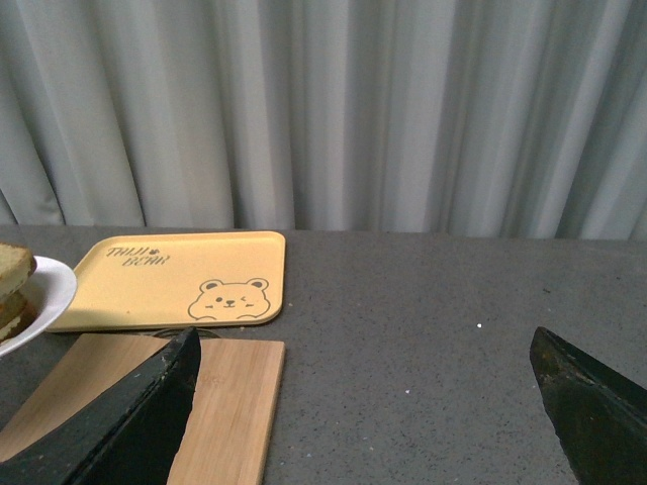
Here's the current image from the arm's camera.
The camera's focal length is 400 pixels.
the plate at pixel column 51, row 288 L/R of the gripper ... left
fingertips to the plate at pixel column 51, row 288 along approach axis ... 9.4 in
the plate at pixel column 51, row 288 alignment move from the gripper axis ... left: 10.8 in, down: 6.2 in
